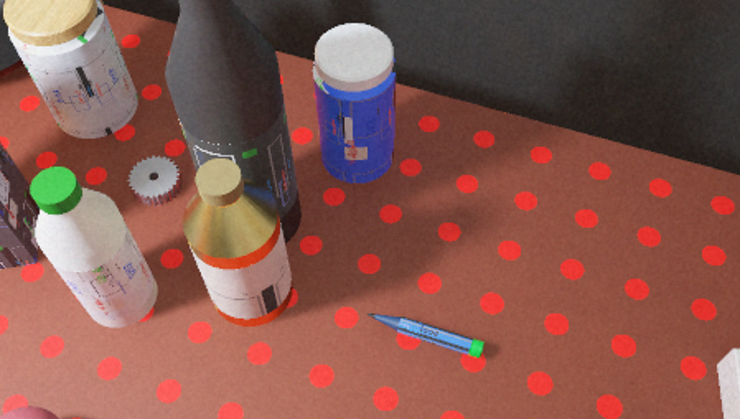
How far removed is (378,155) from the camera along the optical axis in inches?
26.34

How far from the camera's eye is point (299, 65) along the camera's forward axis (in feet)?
2.558

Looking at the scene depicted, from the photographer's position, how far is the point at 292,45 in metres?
1.017

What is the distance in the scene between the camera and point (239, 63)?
0.494 meters

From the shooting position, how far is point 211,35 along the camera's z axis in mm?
478

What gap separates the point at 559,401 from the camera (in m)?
0.588

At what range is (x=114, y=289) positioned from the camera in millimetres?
577

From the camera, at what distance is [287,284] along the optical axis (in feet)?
2.016

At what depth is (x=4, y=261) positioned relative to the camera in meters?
0.645
